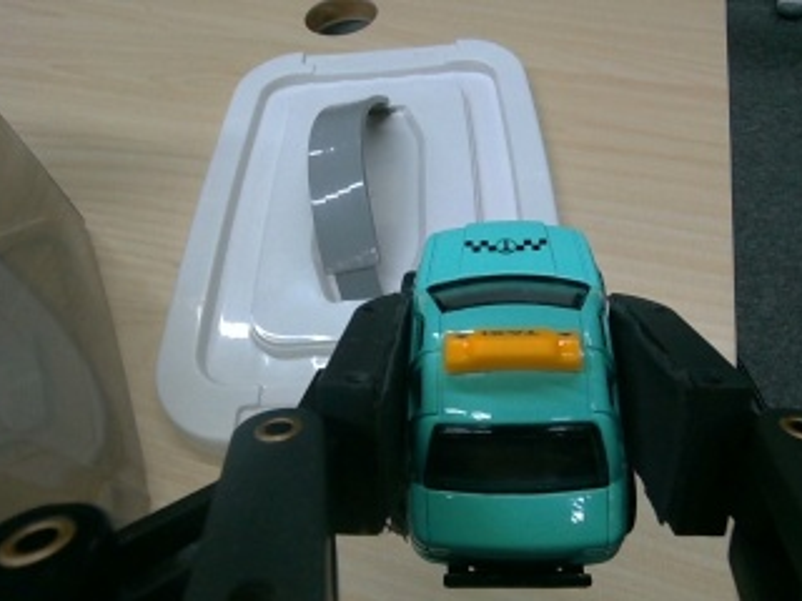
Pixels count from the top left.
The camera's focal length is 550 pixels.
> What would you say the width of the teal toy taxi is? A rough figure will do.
Somewhere near 0.03 m.
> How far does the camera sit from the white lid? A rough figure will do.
Estimated at 0.28 m.
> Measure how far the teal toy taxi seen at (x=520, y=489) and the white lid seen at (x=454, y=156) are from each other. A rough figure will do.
About 0.22 m, straight-line.
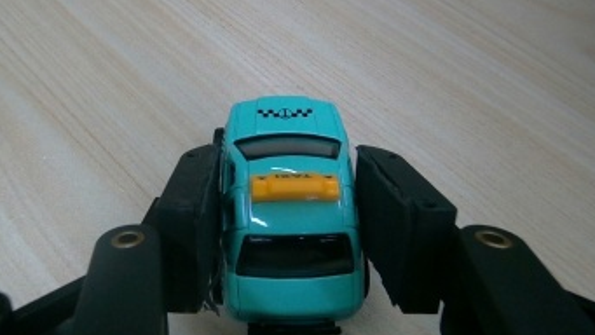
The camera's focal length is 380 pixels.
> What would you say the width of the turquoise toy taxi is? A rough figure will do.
Somewhere near 0.03 m.
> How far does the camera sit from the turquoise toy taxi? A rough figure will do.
Estimated at 0.08 m.
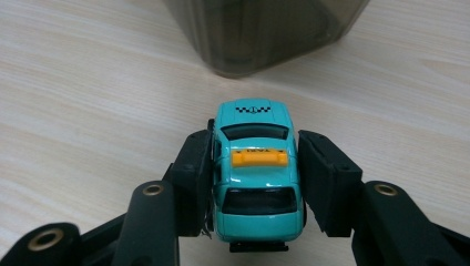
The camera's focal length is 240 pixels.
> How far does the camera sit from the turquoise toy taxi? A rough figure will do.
Estimated at 0.08 m.
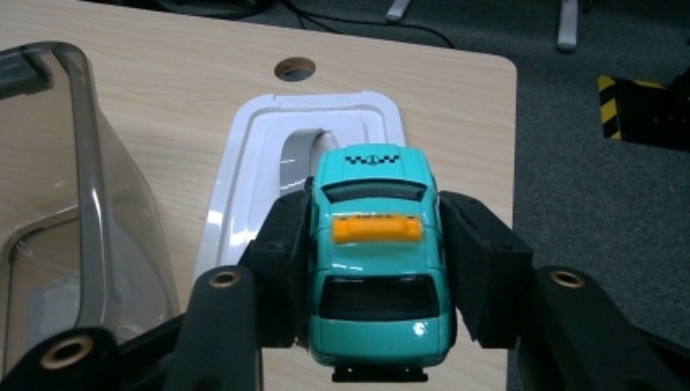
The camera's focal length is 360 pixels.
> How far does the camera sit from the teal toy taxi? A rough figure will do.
Estimated at 0.08 m.
